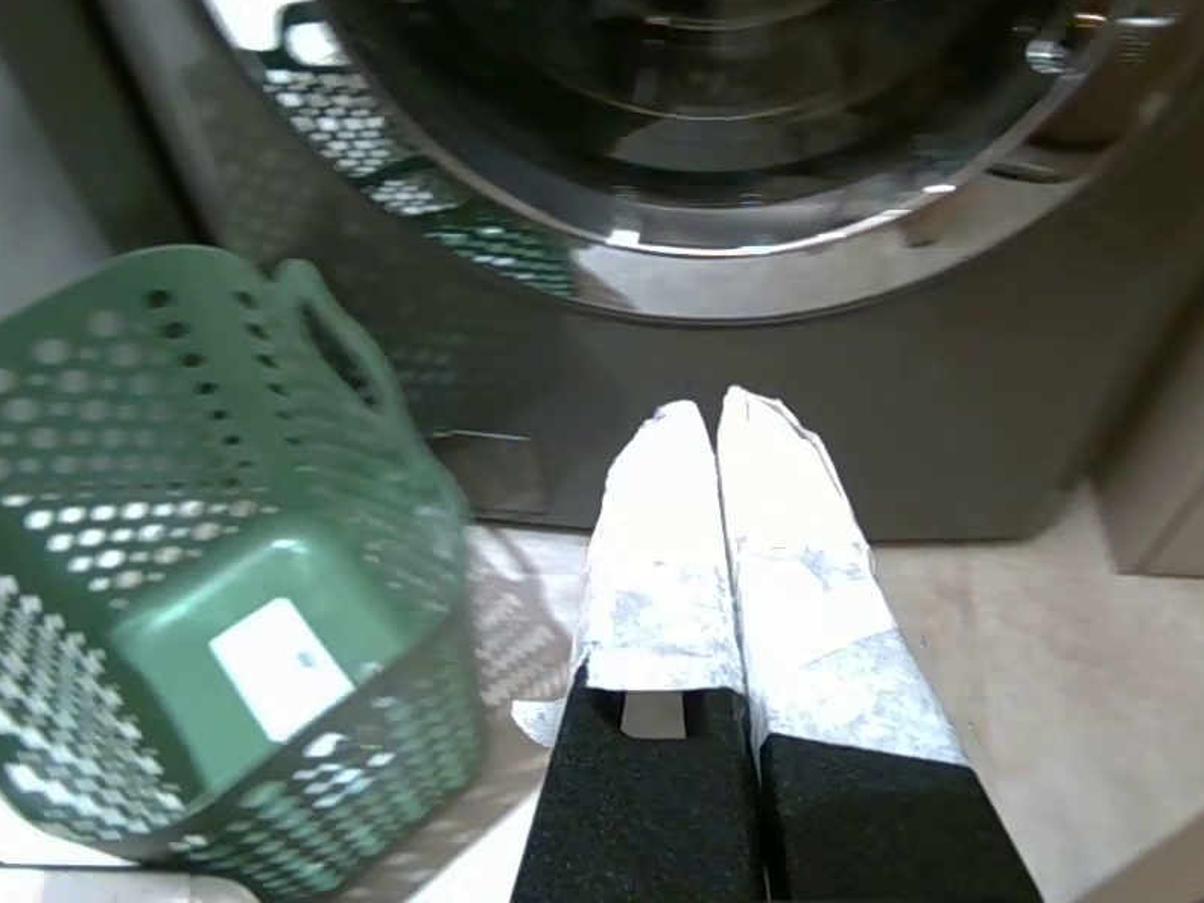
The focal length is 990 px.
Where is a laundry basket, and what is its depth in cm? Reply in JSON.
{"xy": [155, 557], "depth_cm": 82.3}
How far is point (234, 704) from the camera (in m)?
0.80
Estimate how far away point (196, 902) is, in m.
0.48
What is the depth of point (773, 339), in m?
0.68
